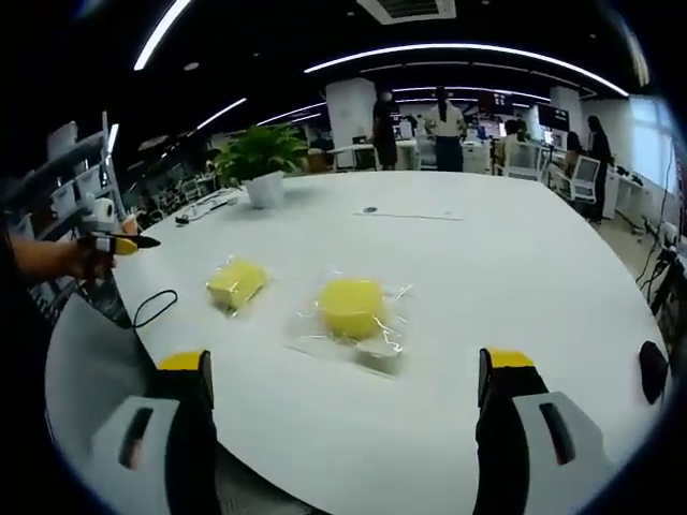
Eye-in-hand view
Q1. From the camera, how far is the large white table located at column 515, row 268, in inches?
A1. 11.9 in, roughly.

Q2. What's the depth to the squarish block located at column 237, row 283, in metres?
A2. Close to 0.339 m.

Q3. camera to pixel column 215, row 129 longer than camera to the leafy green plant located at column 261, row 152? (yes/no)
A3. Yes

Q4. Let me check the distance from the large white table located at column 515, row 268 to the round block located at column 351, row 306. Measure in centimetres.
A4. Looks like 28.5 cm.

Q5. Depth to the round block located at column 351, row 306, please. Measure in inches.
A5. 9.8 in or so.

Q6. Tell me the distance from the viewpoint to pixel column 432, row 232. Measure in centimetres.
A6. 45.4 cm.

